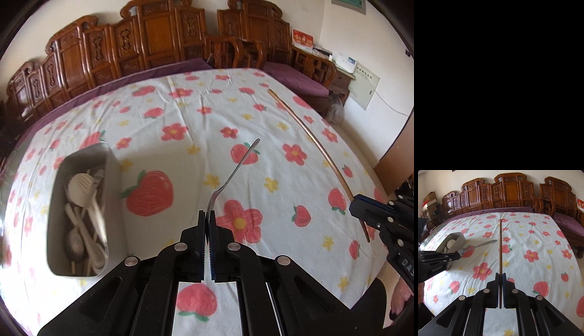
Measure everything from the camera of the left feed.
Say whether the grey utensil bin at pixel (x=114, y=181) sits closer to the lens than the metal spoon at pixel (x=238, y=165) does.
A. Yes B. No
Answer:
A
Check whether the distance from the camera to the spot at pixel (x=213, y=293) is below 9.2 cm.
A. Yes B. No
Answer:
B
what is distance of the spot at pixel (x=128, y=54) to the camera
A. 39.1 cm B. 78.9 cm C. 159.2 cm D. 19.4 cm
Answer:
B
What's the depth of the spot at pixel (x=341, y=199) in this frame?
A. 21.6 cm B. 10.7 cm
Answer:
A
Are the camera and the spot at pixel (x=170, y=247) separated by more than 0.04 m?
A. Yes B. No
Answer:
A
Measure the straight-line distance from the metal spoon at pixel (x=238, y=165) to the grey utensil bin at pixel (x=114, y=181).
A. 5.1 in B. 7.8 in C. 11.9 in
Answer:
B
